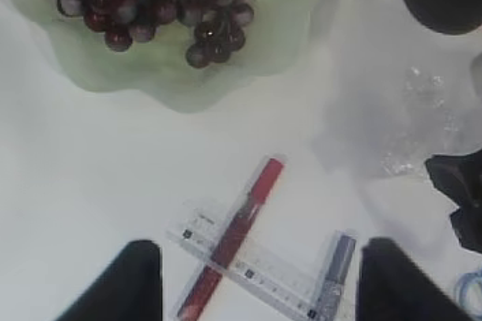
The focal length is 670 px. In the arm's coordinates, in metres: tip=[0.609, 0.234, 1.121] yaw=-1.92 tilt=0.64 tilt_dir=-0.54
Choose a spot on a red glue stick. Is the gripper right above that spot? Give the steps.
Red glue stick: at (228, 241)
Spot straight below the gripper: (177, 286)
Gap right in the picture ≈ 0.033 m
Gap up in the picture ≈ 0.031 m
Picture right, in the arm's axes = (cos(yaw), sin(yaw)) = (cos(-1.92), sin(-1.92)) = (-0.342, -0.940)
Picture up, in the arm's axes = (-sin(yaw), cos(yaw)) = (0.940, -0.342)
Move = gap right × picture right + gap up × picture up = 0.033 × (-0.342, -0.940) + 0.031 × (0.940, -0.342) = (0.018, -0.042) m
New position = tip + move = (0.609, 0.234) + (0.018, -0.042) = (0.627, 0.192) m
Length of the move = √(0.018² + (-0.042)²) = 0.046 m
Lined up (within 0.02 m)? 0.046 ≥ 0.02, so no
